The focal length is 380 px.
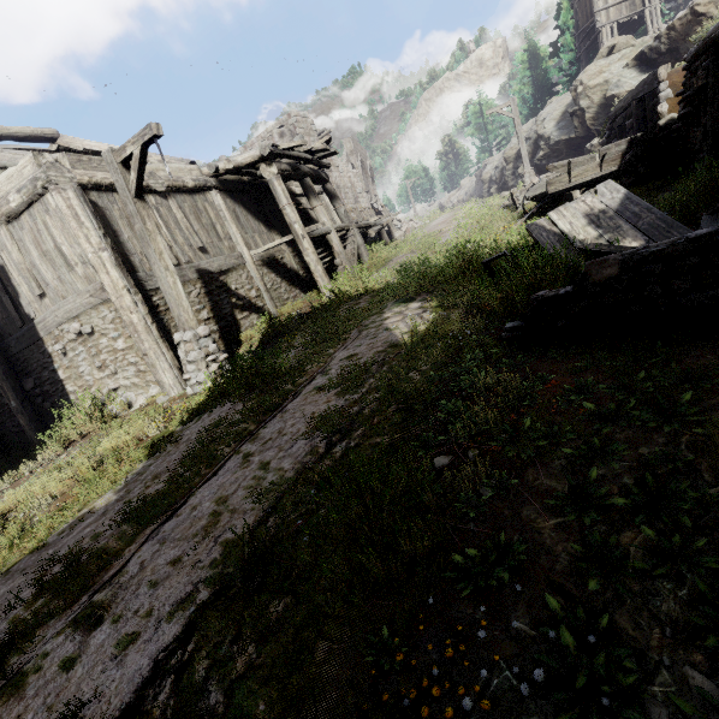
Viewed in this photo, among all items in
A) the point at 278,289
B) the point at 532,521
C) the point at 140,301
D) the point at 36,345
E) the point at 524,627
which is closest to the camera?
the point at 524,627

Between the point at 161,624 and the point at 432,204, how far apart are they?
75.0 m

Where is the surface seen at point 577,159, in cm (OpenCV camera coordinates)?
(592, -544, 1021)

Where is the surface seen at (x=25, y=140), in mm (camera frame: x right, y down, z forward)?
(-10385, -6854, 12051)

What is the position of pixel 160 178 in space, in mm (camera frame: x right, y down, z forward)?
(-5380, -4914, 10422)

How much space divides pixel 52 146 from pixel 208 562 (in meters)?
10.2

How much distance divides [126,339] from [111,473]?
417 cm

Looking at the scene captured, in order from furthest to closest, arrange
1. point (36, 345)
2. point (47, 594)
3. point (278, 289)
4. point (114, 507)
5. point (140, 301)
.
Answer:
point (278, 289), point (36, 345), point (140, 301), point (114, 507), point (47, 594)

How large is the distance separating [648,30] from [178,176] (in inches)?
1187

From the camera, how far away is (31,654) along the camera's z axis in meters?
2.83

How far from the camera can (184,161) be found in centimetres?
1191

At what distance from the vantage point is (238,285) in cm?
1191

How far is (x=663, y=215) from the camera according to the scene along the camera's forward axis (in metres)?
5.25

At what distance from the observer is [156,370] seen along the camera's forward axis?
27.8 ft

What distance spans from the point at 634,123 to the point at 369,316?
12.6 metres

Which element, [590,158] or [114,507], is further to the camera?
[590,158]

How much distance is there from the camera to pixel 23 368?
10121 millimetres

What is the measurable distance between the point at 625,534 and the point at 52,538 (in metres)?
5.28

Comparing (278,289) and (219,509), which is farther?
(278,289)

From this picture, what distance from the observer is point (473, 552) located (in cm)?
224

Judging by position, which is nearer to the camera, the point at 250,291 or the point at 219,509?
the point at 219,509

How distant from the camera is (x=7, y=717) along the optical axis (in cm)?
239

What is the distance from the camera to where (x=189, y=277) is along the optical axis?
10.2 m
